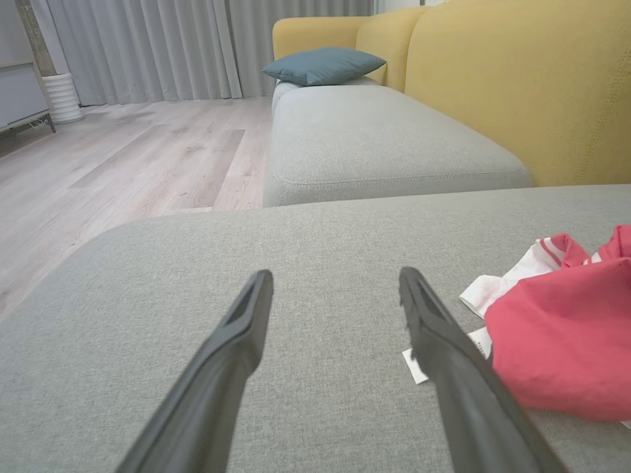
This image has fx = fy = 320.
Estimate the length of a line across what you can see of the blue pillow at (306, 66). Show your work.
Physical size ≈ 65.2 cm
Endpoints: (263, 69), (384, 63)
Size in the image = sqrt((384 - 263)^2 + (69 - 63)^2) = 121 px
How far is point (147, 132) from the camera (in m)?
2.292
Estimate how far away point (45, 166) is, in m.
1.735
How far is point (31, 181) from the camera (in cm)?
155.8
